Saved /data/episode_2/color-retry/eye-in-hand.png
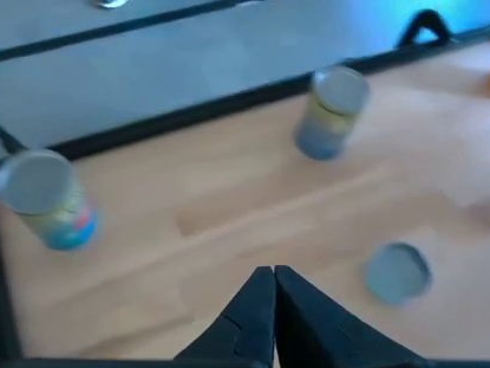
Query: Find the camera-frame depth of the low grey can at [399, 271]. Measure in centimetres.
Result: Roughly 42.5 cm.
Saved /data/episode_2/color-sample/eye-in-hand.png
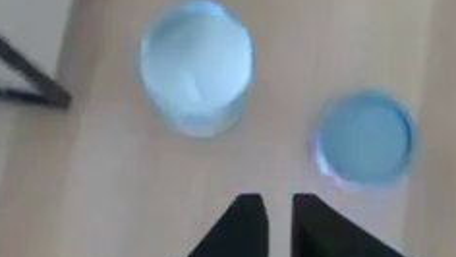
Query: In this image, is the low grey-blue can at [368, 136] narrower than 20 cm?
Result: Yep.
